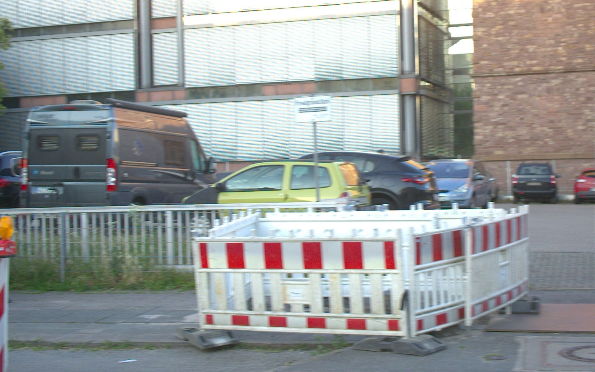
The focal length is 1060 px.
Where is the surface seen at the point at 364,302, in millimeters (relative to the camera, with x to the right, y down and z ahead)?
(792, 1372, 12242)

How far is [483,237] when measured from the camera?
10.1 meters

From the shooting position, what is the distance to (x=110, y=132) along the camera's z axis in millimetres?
19577

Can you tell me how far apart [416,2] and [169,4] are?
1328 centimetres

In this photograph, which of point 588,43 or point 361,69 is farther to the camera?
point 361,69

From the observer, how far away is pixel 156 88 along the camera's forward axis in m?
55.6

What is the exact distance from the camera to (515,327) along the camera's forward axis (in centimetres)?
1074

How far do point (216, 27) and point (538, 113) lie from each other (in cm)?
1674

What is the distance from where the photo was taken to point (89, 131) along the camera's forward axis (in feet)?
64.5

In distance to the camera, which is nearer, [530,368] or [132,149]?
[530,368]

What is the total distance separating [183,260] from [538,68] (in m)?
36.8

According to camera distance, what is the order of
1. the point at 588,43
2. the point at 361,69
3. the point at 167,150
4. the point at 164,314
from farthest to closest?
the point at 361,69, the point at 588,43, the point at 167,150, the point at 164,314

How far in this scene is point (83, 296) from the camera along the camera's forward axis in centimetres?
1458

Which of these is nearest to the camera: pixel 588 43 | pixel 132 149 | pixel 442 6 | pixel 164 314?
pixel 164 314

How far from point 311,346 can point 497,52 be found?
41.6 meters

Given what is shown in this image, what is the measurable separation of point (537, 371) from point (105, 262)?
793 centimetres

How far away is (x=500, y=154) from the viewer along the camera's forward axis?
4983 centimetres

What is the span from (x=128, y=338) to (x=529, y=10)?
41.4 metres

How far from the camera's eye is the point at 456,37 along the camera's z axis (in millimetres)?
55159

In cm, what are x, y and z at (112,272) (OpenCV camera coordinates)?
(-258, 127, 1502)

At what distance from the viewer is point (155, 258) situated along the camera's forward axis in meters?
14.9

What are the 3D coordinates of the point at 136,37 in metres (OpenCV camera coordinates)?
(-8.31, -7.51, 55.56)

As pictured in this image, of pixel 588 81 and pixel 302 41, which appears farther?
pixel 302 41
